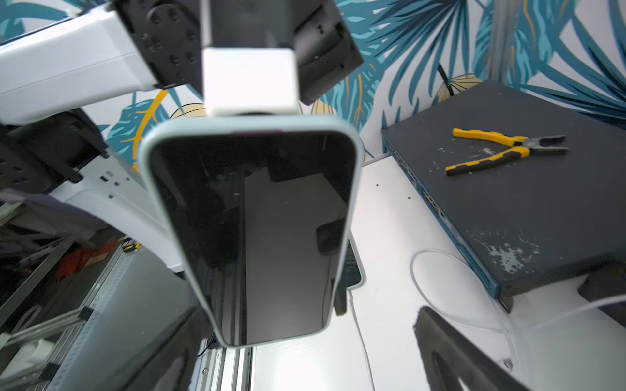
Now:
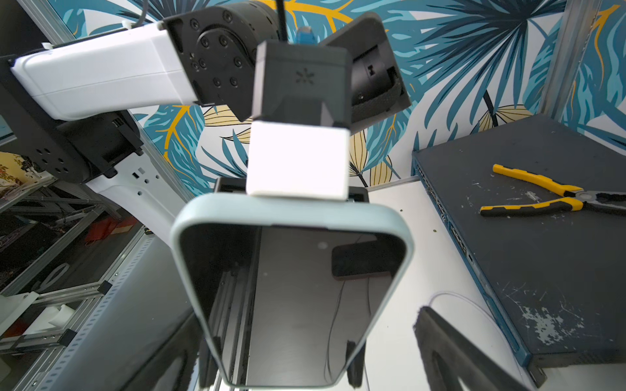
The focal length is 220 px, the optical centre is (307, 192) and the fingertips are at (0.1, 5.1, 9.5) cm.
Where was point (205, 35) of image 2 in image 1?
[155, 11]
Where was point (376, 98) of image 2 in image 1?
[328, 53]
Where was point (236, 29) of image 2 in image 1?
[185, 3]
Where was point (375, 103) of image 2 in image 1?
[328, 58]
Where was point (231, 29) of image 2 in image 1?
[180, 3]
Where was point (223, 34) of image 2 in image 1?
[173, 8]
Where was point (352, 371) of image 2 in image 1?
[337, 300]
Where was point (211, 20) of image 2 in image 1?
out of view
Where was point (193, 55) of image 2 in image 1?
[146, 35]
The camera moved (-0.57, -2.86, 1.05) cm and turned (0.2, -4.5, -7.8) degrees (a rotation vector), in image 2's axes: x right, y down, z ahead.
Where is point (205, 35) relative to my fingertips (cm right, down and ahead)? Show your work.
Match in image 1: (155, 11)
Lens distortion: small
With the camera's turn undone = (155, 11) rotated by (-0.2, 4.5, 7.8) degrees = (204, 3)
Parallax in y = 3 − 35 = -32 px
Pixels from centre = 3 − 192 = -189 px
Depth = (focal length × move down − pixels from centre × move ahead) ÷ parallax = (220 × (-2.86) − (-189) × 1.05) ÷ (-32) = (-629.2 − (-198.45)) ÷ (-32) = -430.75 ÷ (-32) = 13.5 cm
Right of the camera ≈ -6.3 cm
Down from the camera ≈ -9.0 cm
Offset = (right, down, depth) − fingertips = (-6.3, -9.0, 13.5) − (0.1, 5.1, 9.5) = (-6.4, -14.1, 4.0) cm
If I closed now, would that point be between the fingertips? no
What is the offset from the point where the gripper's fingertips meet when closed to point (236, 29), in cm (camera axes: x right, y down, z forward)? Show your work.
Match in image 1: (185, 3)
Lens distortion: small
With the camera's turn undone = (185, 3) rotated by (-0.2, 4.5, 7.8) degrees = (232, -2)
Parallax in y = -2 − 29 = -31 px
Pixels from centre = -2 − 192 = -194 px
Depth = (focal length × move down − pixels from centre × move ahead) ÷ parallax = (220 × (-2.86) − (-194) × 1.05) ÷ (-31) = (-629.2 − (-203.7)) ÷ (-31) = -425.5 ÷ (-31) = 13.7 cm
Right of the camera ≈ -4.5 cm
Down from the camera ≈ -9.5 cm
Offset = (right, down, depth) − fingertips = (-4.5, -9.5, 13.7) − (0.1, 5.1, 9.5) = (-4.6, -14.6, 4.2) cm
If I closed now, would that point be between the fingertips? no
